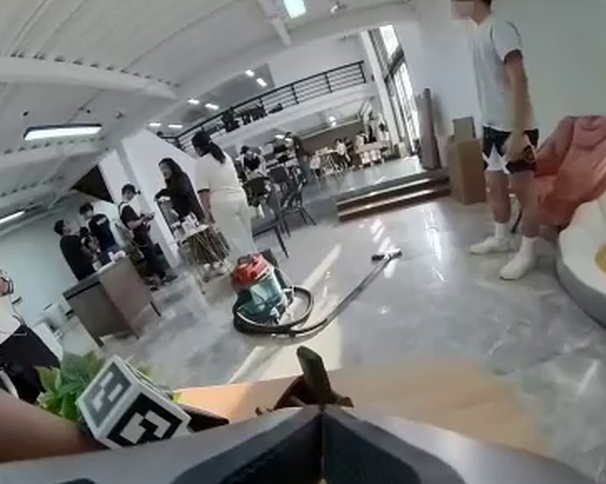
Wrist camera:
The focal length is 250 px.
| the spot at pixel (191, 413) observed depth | 0.27 meters |
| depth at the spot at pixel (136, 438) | 0.16 meters |
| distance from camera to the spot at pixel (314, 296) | 1.84 meters |
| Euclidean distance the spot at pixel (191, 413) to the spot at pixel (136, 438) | 0.13 meters |
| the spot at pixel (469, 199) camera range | 2.57 meters |
